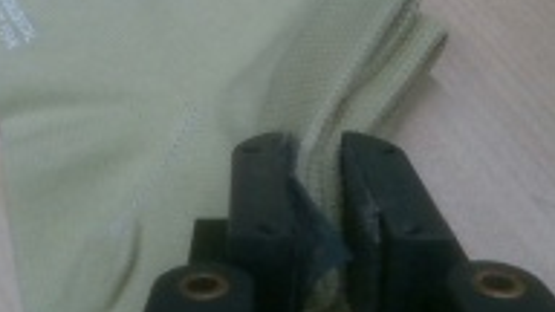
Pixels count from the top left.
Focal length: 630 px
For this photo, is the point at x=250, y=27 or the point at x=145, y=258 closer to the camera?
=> The point at x=145, y=258.
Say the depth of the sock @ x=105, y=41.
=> ~14.4 cm.
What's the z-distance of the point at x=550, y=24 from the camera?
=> ~13.7 cm.
